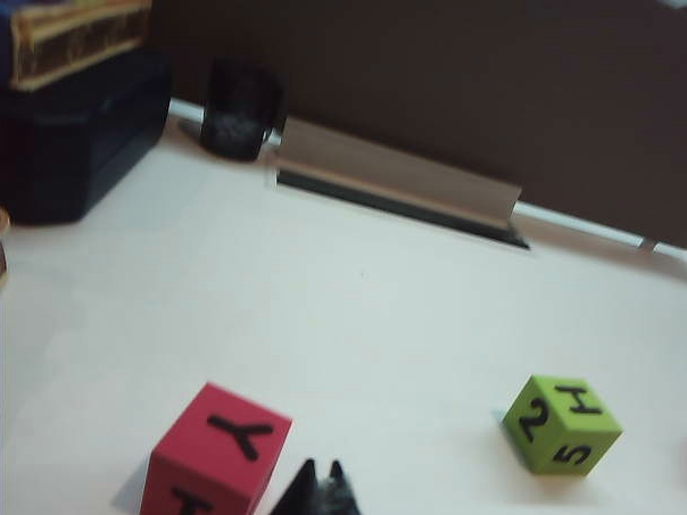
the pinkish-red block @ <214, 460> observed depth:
0.24m.
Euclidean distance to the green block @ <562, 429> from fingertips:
0.30m.
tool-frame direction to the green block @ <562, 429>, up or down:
Down.
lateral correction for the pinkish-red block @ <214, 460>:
0.06m left.
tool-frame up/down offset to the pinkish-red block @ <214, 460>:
0.11m down.
